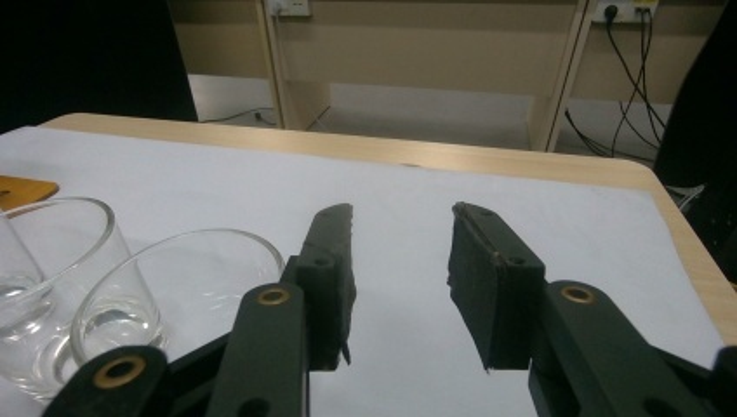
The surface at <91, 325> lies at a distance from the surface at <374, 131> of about 1958 mm.
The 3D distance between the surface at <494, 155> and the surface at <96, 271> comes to 384 mm.
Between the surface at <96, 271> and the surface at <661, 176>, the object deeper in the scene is the surface at <661, 176>.
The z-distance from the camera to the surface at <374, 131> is 2032 mm.
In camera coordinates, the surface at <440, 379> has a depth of 196 mm.
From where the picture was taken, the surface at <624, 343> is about 55 mm away.
